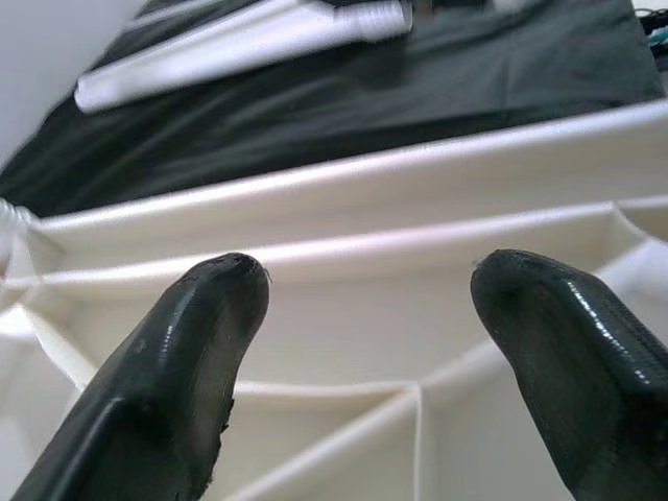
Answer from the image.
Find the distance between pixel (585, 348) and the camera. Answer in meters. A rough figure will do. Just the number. 0.06
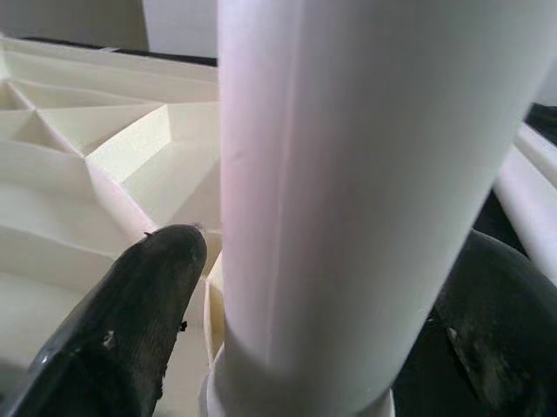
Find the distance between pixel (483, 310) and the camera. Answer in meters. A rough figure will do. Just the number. 0.07
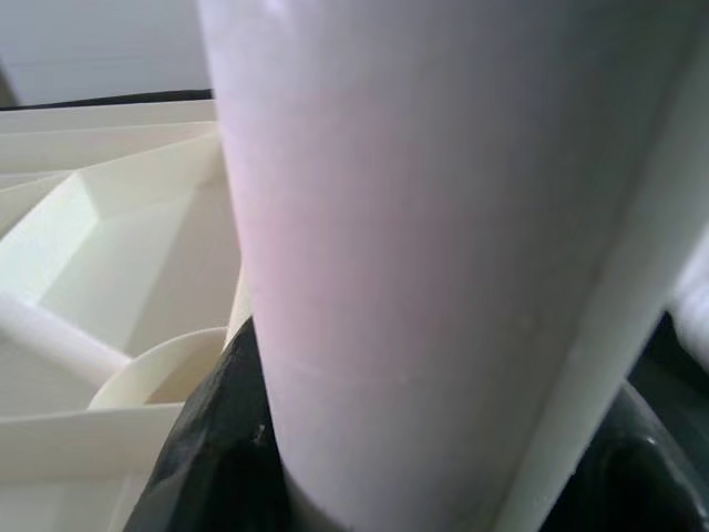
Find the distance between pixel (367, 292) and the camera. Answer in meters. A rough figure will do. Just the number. 0.05
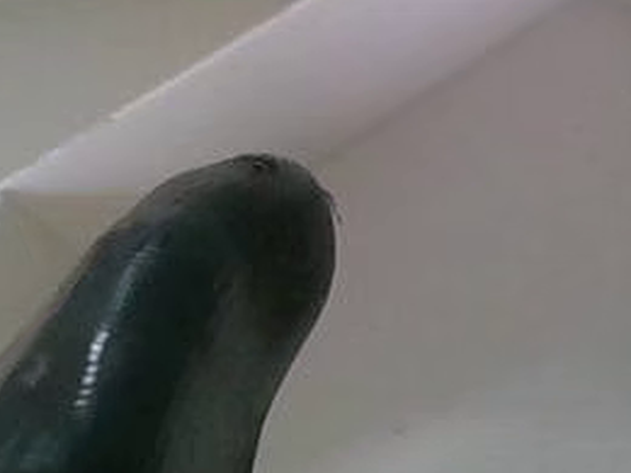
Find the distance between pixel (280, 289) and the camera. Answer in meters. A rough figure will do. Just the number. 0.09
